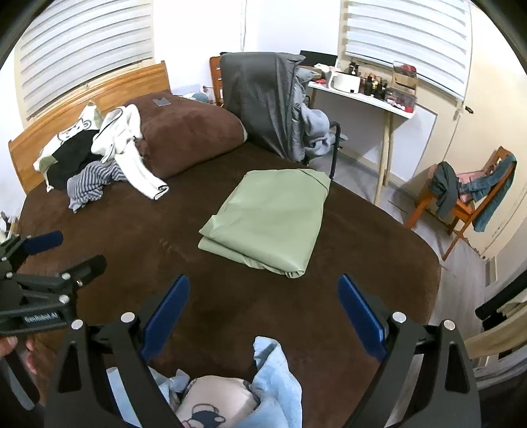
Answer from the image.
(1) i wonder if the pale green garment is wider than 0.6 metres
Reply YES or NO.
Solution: NO
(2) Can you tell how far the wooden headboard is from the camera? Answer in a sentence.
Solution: The wooden headboard has a depth from the camera of 0.961 metres.
